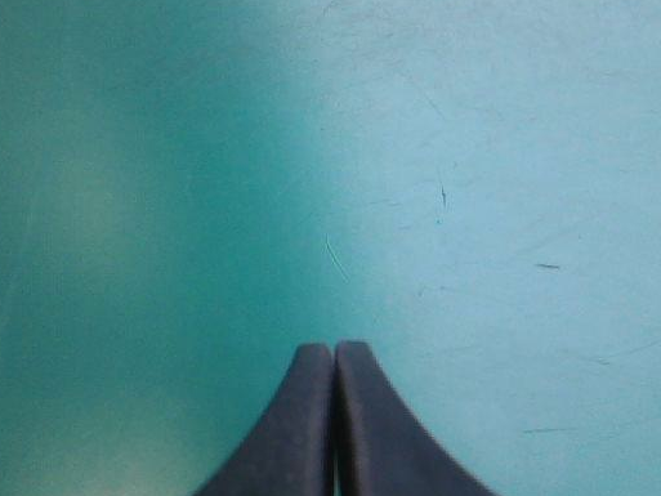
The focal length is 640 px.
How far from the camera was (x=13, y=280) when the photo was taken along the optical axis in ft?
0.877

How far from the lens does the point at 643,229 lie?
0.839 ft

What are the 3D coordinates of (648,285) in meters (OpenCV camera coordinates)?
(0.122, 0.014, 0.249)

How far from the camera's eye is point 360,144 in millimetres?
276

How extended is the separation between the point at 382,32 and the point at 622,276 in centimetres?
14.9

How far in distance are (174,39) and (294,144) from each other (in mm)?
83

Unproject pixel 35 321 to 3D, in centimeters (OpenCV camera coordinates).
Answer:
(-11.9, 3.0, 26.1)

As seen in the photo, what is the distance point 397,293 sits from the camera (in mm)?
254

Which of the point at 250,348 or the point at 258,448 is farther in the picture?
the point at 250,348

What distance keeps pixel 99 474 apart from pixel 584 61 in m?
0.261

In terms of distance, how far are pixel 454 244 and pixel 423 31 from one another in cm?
10.4

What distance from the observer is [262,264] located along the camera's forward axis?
26.1 centimetres

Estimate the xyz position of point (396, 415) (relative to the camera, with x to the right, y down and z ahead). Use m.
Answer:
(0.009, 0.023, 0.090)

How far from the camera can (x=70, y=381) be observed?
0.826 feet

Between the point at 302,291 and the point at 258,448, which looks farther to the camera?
the point at 302,291

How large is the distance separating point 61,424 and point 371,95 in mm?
185

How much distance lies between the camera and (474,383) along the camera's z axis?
242 mm

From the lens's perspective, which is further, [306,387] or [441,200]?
[441,200]

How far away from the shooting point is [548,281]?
25.2cm

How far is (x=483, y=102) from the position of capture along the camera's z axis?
278 millimetres

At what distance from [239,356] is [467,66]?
161 mm
